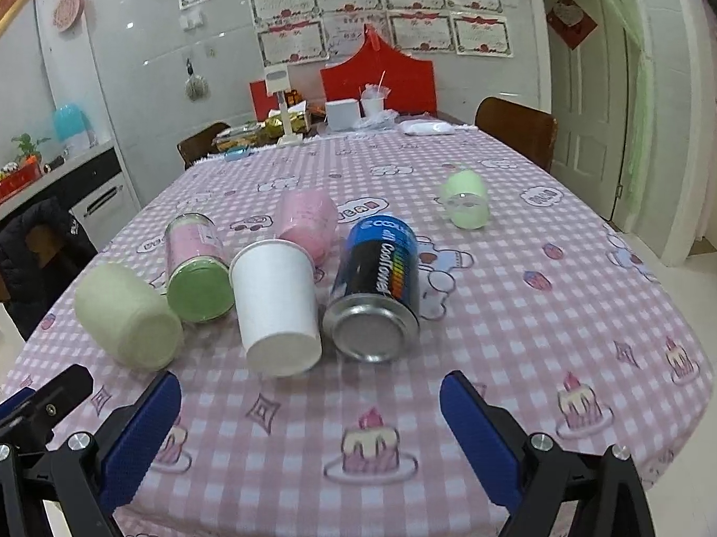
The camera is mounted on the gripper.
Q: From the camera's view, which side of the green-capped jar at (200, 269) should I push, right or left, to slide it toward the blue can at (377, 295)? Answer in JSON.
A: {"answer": "left"}
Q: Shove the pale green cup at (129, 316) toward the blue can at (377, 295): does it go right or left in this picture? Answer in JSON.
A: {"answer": "right"}
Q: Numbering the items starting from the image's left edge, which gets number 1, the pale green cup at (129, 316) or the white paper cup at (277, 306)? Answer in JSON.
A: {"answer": "the pale green cup"}
